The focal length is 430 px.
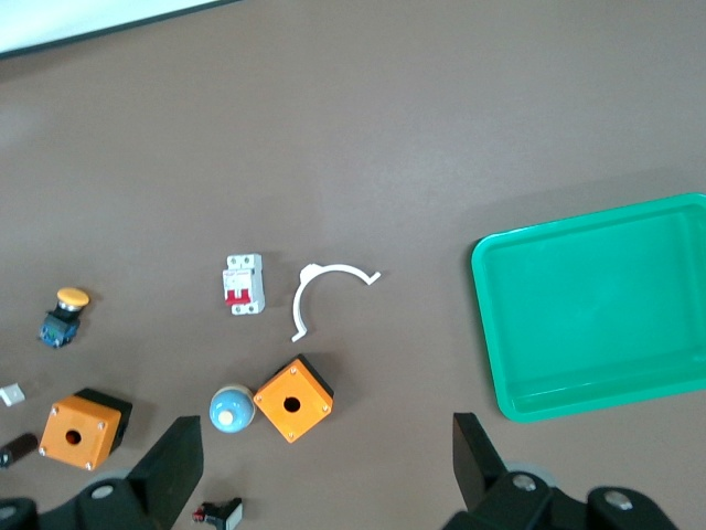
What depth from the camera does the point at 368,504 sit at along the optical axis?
24.63 inches

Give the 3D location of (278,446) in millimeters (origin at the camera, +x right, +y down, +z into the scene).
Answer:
(-112, 262, 621)

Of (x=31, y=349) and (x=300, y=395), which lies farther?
(x=31, y=349)

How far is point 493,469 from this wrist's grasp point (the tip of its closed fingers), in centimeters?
6.9

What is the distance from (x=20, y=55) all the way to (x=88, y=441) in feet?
1.74

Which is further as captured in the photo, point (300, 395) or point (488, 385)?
point (488, 385)

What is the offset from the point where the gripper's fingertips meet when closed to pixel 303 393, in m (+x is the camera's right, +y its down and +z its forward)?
(-0.055, 0.103, 0.383)

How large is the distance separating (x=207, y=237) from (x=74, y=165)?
21.3 centimetres

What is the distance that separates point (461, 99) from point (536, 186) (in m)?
0.15

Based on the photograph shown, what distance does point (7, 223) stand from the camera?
1.969 ft

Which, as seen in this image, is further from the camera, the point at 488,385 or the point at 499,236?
the point at 488,385

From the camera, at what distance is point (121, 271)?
1.978ft

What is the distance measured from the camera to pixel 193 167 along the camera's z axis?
588 millimetres

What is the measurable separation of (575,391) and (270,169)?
20.73 inches

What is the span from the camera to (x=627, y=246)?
0.58 m

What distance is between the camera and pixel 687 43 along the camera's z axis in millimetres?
562

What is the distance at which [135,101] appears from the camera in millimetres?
582

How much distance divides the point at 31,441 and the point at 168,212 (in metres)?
0.39

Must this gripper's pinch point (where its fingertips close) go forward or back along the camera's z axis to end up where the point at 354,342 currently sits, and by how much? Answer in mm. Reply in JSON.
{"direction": "forward", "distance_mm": 441}

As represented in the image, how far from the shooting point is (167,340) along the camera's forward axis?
2.002 feet

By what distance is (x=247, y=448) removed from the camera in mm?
622

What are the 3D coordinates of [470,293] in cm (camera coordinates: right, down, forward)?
(16.0, 3.7, 59.5)

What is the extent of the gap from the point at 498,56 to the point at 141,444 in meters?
0.74

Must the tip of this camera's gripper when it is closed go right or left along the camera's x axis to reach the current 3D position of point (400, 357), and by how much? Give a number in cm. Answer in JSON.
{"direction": "right", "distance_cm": 7.5}

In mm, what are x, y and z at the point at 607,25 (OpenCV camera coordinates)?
(334, -320, 562)
